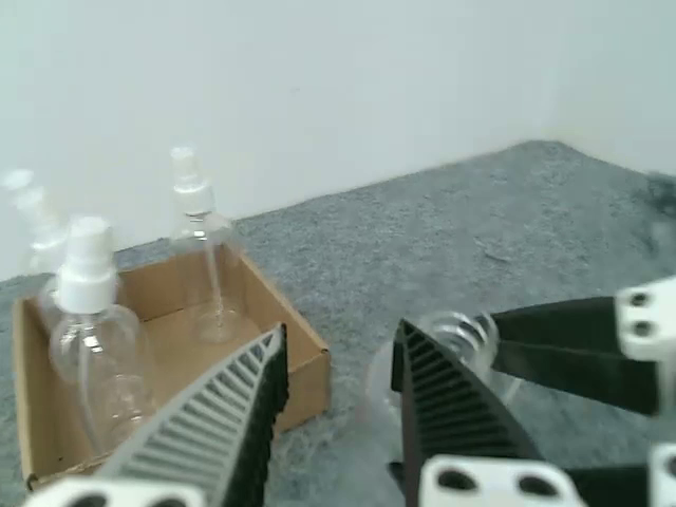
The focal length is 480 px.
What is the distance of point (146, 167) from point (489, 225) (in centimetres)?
36.5

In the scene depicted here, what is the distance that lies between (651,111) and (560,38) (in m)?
0.154

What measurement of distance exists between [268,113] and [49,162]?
0.693 feet

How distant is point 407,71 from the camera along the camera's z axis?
559 mm

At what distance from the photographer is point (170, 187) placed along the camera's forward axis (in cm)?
49.1

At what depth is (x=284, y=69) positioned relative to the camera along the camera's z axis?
0.487m

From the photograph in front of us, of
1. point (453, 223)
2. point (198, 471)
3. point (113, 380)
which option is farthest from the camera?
point (453, 223)

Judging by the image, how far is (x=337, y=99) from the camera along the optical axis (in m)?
0.535

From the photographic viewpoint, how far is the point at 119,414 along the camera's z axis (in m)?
0.268

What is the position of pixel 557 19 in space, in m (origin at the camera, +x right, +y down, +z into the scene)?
(0.291, -0.312, 0.629)

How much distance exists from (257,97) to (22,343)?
0.310 m

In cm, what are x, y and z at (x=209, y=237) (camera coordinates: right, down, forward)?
(-9.2, -1.4, 34.6)

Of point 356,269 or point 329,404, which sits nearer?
point 329,404

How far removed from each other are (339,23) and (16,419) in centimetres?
44.5

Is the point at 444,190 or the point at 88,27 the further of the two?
the point at 444,190

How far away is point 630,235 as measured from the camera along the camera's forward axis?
1.674 ft

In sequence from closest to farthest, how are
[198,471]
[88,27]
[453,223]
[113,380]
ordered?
[198,471]
[113,380]
[88,27]
[453,223]

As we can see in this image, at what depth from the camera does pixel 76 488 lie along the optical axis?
7.1cm

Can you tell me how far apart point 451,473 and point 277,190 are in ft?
1.645

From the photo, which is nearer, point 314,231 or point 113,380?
point 113,380

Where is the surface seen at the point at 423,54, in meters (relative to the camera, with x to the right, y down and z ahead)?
(0.101, -0.236, 0.558)

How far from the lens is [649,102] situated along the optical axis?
602mm

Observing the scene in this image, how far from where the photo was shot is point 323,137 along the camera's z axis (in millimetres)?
550
